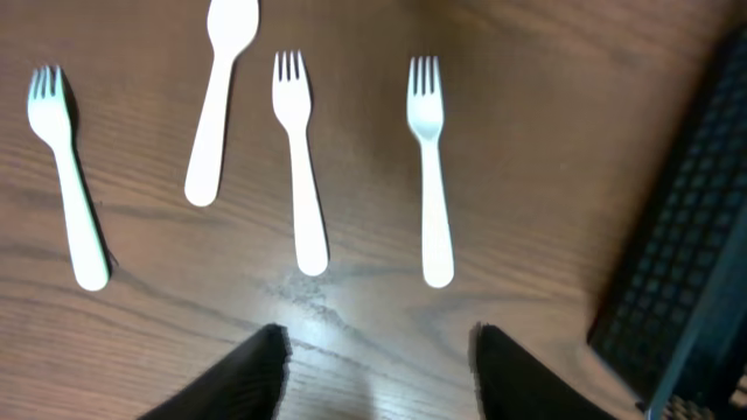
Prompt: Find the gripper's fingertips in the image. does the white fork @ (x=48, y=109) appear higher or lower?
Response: Higher.

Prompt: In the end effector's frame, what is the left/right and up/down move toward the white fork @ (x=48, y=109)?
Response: Left 22.3 cm / up 2.2 cm.

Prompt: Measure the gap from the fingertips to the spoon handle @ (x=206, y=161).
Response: 22.1 cm.

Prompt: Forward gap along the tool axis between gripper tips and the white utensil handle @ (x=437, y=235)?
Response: 17.1 cm.

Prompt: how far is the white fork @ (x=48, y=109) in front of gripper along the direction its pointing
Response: 18.8 cm.

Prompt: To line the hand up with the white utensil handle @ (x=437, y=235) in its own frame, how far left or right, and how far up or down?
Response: Right 4.4 cm / down 6.6 cm.

